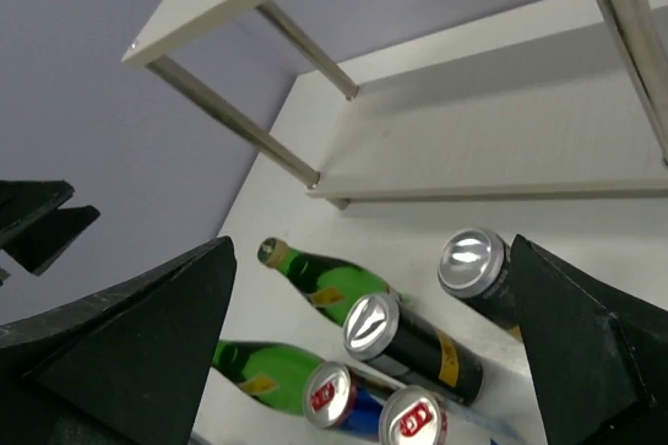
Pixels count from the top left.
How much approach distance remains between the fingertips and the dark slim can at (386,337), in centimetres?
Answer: 6.5
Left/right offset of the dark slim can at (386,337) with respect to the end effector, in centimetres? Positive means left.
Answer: -0.4
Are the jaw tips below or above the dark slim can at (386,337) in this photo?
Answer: above
